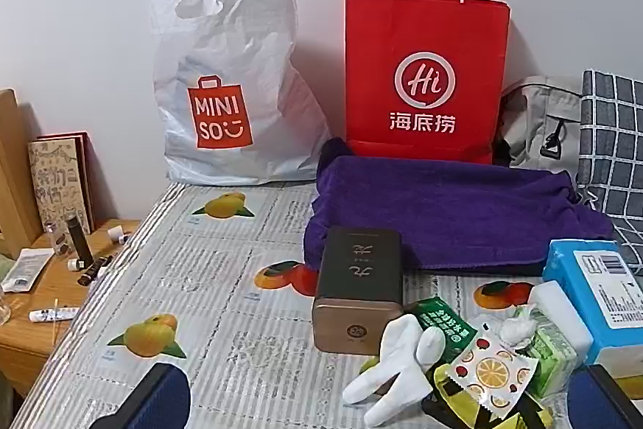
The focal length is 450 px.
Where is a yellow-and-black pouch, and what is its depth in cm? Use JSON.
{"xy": [487, 421], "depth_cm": 34.0}
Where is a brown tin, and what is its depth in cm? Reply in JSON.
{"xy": [359, 287], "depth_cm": 40.5}
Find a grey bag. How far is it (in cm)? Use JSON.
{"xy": [542, 124], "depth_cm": 65.7}
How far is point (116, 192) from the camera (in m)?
0.857
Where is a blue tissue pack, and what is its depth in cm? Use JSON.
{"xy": [604, 309], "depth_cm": 39.7}
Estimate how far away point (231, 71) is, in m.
0.519
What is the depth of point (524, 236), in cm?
57.6
